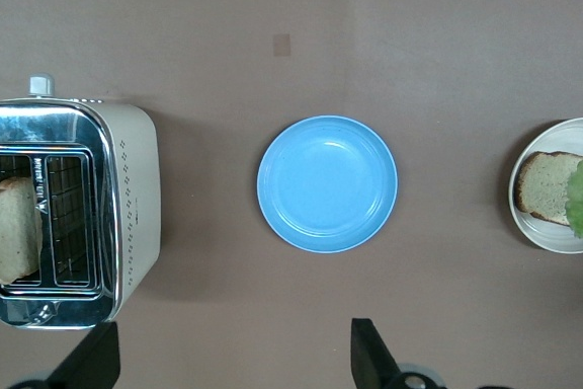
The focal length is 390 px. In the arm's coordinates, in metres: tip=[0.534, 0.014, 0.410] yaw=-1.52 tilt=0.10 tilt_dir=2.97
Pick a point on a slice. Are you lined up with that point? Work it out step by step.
Slice: pixel (3, 227)
Where the gripper would land: (261, 172)
Gap right in the image: about -0.250 m
Gap up in the image: about -0.018 m
Image right, in the arm's axes = (cos(yaw), sin(yaw)) = (cos(-1.52), sin(-1.52)) = (0.051, -0.999)
Image up, in the arm's axes = (-sin(yaw), cos(yaw)) = (0.999, 0.051)
Move = gap right * image right + gap up * image up = -0.250 * (0.051, -0.999) + (-0.018) * (0.999, 0.051) = (-0.031, 0.249) m
Target = tip + move = (0.534, 0.014) + (-0.031, 0.249) = (0.503, 0.263) m
Distance to move = sqrt((-0.031)^2 + 0.249^2) = 0.251 m
Lined up (within 0.02 m)? 0.251 >= 0.02, so no
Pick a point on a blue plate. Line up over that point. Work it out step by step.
Blue plate: pixel (327, 181)
Where the gripper would land: (261, 172)
Gap right in the image: about 0.096 m
Gap up in the image: about -0.018 m
Image right, in the arm's axes = (cos(yaw), sin(yaw)) = (cos(-1.52), sin(-1.52)) = (0.051, -0.999)
Image up, in the arm's axes = (-sin(yaw), cos(yaw)) = (0.999, 0.051)
Move = gap right * image right + gap up * image up = 0.096 * (0.051, -0.999) + (-0.018) * (0.999, 0.051) = (-0.013, -0.097) m
Target = tip + move = (0.534, 0.014) + (-0.013, -0.097) = (0.521, -0.083) m
Distance to move = sqrt((-0.013)^2 + (-0.097)^2) = 0.098 m
Already lined up (within 0.02 m)? 0.098 >= 0.02, so no
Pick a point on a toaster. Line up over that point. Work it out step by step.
Toaster: pixel (87, 151)
Where the gripper would land: (261, 172)
Gap right in the image: about -0.168 m
Gap up in the image: about 0.053 m
Image right, in the arm's axes = (cos(yaw), sin(yaw)) = (cos(-1.52), sin(-1.52)) = (0.051, -0.999)
Image up, in the arm's axes = (-sin(yaw), cos(yaw)) = (0.999, 0.051)
Move = gap right * image right + gap up * image up = -0.168 * (0.051, -0.999) + 0.053 * (0.999, 0.051) = (0.044, 0.171) m
Target = tip + move = (0.534, 0.014) + (0.044, 0.171) = (0.578, 0.185) m
Distance to move = sqrt(0.044^2 + 0.171^2) = 0.177 m
Already lined up (within 0.02 m)? 0.177 >= 0.02, so no
